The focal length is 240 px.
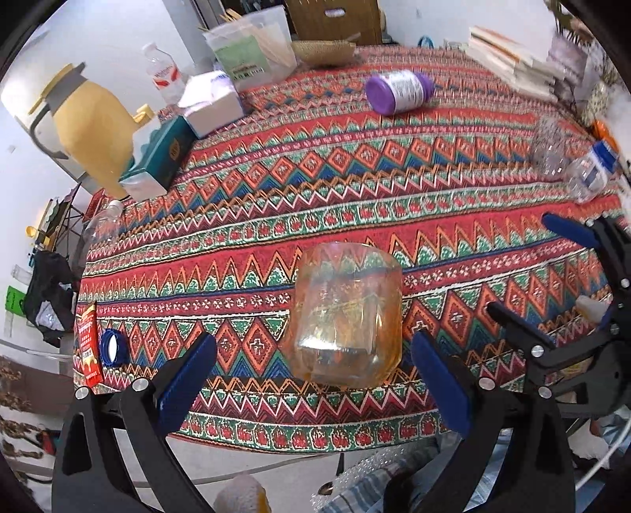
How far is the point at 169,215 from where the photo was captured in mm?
299

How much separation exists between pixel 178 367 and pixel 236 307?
0.151m

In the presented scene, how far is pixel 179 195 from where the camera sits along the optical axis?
314 mm

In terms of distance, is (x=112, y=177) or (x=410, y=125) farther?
(x=112, y=177)

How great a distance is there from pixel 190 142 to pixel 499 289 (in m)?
0.498

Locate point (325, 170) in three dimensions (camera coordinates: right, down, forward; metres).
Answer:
(0.016, -0.112, 0.274)

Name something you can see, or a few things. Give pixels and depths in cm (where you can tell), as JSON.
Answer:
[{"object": "patterned tablecloth", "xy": [355, 189], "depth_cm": 25.5}, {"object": "purple bottle", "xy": [398, 91], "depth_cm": 24.9}, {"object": "clear amber plastic cup", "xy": [347, 315]}, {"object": "blue cap", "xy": [112, 347], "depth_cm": 22.9}]

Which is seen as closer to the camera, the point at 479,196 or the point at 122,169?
the point at 479,196

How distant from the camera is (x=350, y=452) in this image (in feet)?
0.531

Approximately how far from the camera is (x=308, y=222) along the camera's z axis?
0.817ft

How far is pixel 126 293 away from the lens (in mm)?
267

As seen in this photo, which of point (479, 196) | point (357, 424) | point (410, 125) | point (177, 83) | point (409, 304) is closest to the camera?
point (357, 424)

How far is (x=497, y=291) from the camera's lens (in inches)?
7.13

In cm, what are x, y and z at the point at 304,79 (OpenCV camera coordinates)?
(-1.8, -38.7, 39.7)

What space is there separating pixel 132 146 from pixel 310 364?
1.498 feet

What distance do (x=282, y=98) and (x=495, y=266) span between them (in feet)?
1.415

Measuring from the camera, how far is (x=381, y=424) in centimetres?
16.1

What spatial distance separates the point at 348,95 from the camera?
0.340 m
